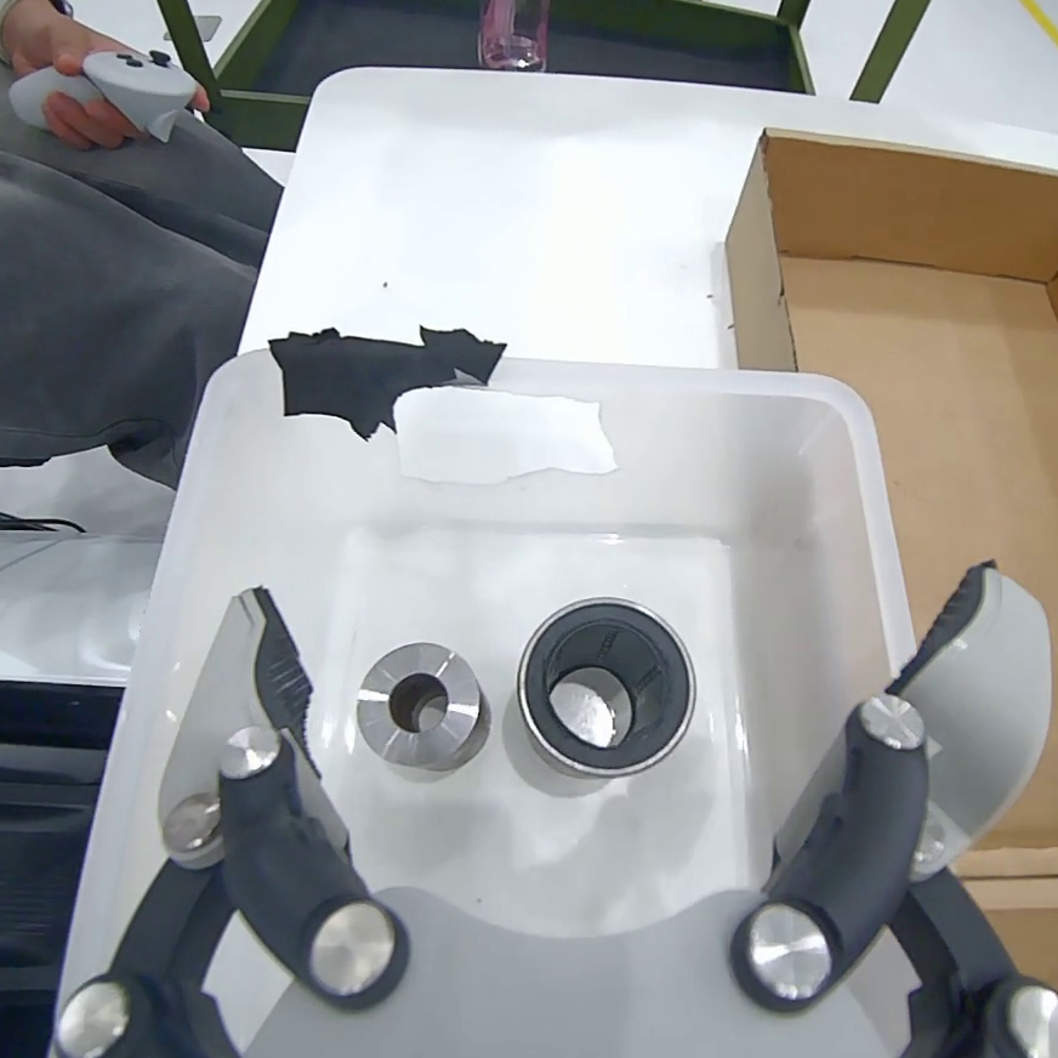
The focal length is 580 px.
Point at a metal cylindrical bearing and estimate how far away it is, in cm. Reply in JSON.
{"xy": [425, 715], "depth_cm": 18.9}
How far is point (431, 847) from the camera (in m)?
0.212
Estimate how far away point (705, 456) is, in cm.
21.2
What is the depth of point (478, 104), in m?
0.372
